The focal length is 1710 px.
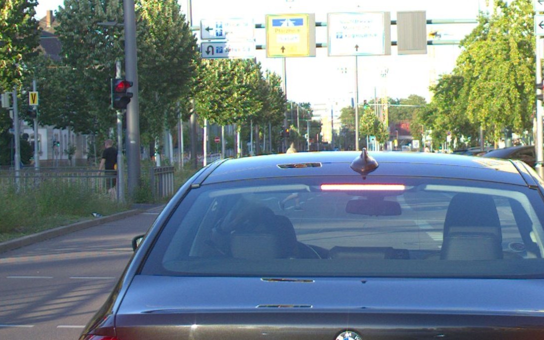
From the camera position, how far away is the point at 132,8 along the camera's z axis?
51600mm

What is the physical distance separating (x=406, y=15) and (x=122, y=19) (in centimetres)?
2561

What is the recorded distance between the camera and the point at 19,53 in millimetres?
35153

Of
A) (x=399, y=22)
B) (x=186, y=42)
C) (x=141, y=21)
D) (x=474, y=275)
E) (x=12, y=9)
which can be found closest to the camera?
(x=474, y=275)

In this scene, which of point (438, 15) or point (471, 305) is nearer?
point (471, 305)

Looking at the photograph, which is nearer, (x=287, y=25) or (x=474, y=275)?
(x=474, y=275)

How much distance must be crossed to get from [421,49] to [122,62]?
25.7 metres

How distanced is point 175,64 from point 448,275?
2263 inches

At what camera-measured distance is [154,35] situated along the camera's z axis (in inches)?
2040

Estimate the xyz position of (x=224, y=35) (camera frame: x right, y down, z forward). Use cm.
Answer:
(-210, -586, 7538)

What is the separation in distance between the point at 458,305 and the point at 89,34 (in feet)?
157

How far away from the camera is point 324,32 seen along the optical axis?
2957 inches

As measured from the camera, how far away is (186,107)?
7258 centimetres

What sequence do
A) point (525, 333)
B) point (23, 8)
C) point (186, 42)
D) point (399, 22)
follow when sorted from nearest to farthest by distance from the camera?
point (525, 333) → point (23, 8) → point (186, 42) → point (399, 22)

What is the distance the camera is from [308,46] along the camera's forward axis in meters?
75.1

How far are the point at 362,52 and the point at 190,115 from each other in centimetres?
828

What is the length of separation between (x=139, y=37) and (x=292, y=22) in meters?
24.4

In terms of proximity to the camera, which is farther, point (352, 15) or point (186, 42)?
point (352, 15)

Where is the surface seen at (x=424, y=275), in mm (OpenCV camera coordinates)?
(455, 313, 5093)

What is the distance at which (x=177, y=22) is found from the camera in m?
62.2

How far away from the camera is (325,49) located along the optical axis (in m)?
77.1

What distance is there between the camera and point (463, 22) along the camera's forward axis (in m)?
74.8

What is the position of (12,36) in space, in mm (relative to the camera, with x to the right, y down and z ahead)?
(-5187, -2665, 34510)
